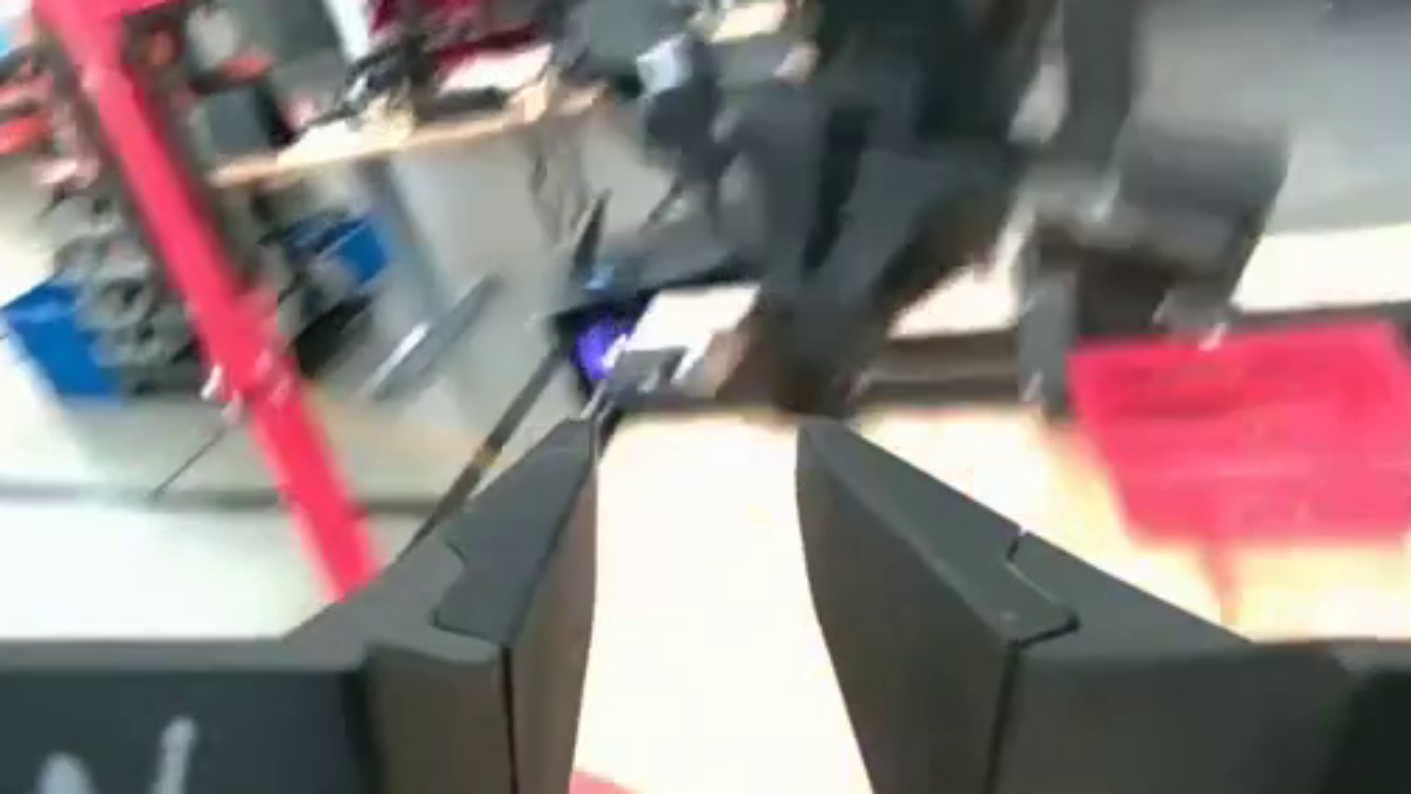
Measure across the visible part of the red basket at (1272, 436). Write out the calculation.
True span: about 11.0 cm
Edge pixels: (1257, 333), (1274, 537)
Span in the image = sqrt((1274 - 1257)^2 + (537 - 333)^2) = 205 px
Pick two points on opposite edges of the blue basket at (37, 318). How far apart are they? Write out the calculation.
True span: about 44.1 cm
Edge pixels: (29, 293), (78, 397)
Span in the image = sqrt((78 - 29)^2 + (397 - 293)^2) = 115 px
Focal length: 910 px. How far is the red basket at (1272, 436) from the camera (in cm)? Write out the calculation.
Distance from the camera = focal length * true span / span in the image = 910 * 11.0 / 205 = 48.8 cm
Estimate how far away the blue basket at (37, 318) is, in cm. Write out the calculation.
Distance from the camera = focal length * true span / span in the image = 910 * 44.1 / 115 = 349.0 cm
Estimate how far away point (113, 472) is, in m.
3.009
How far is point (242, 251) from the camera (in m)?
0.316
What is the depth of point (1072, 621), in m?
0.061
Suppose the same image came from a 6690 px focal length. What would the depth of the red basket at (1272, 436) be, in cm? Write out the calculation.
Distance from the camera = focal length * true span / span in the image = 6690 * 11.0 / 205 = 359.0 cm
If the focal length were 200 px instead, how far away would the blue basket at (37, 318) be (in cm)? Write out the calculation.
Distance from the camera = focal length * true span / span in the image = 200 * 44.1 / 115 = 76.7 cm
